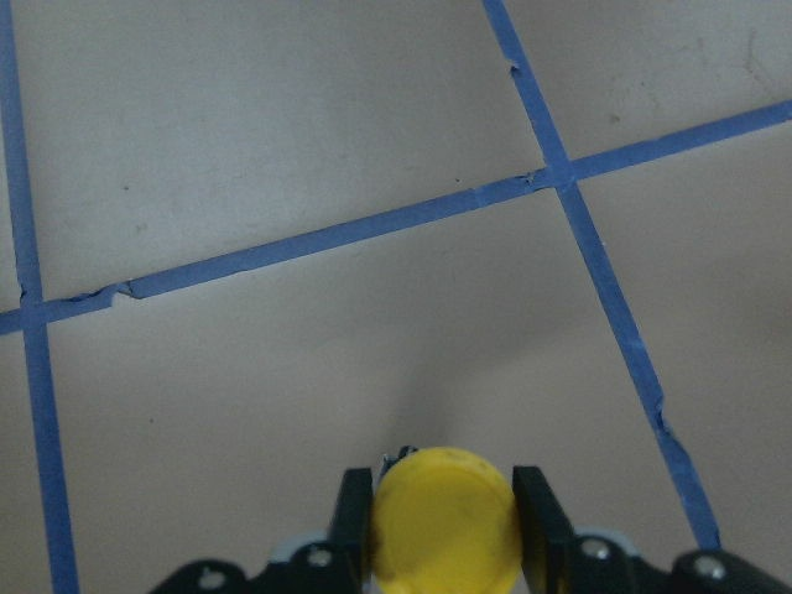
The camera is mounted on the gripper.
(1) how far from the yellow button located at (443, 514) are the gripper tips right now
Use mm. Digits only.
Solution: 20
